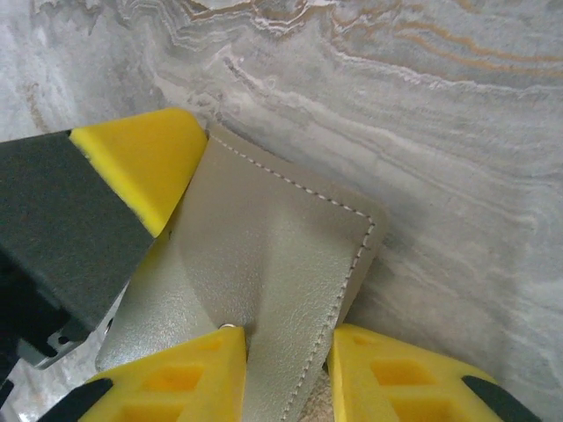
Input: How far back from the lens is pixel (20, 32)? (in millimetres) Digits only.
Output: 246
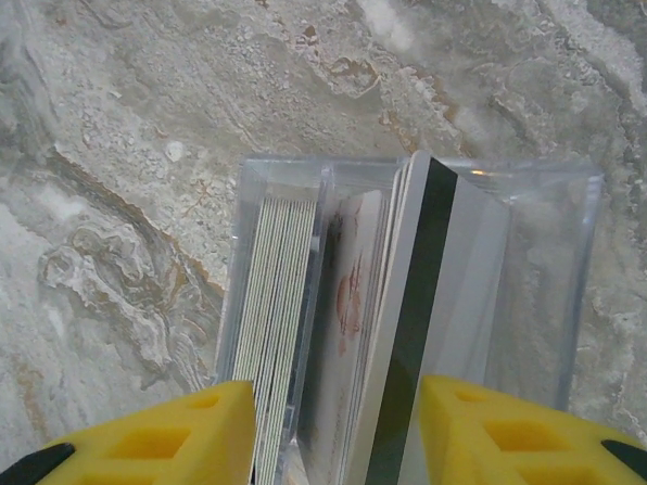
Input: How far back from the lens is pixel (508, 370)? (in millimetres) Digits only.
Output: 147
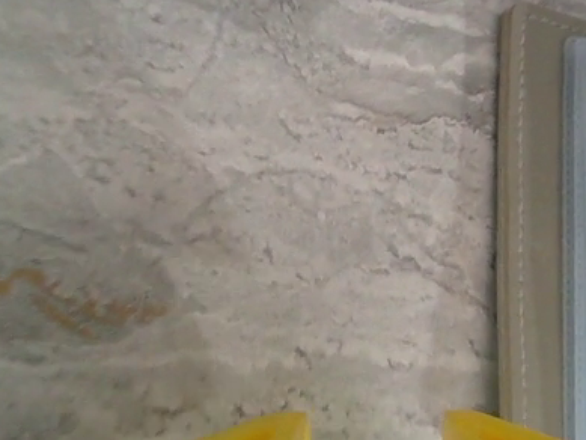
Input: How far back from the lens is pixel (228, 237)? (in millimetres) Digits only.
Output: 102
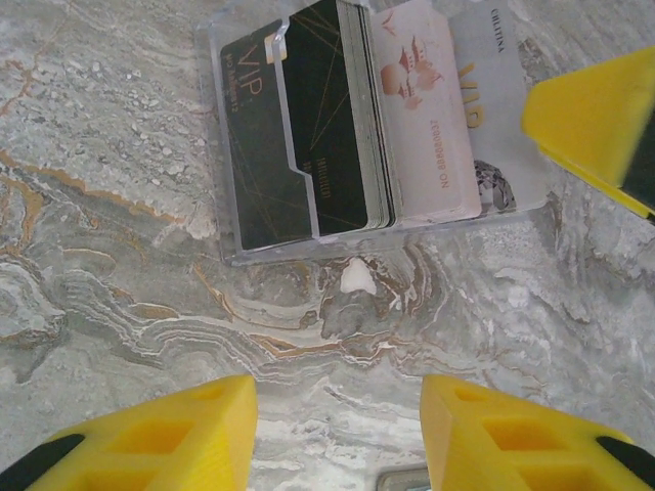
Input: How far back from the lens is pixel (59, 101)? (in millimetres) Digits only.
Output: 140
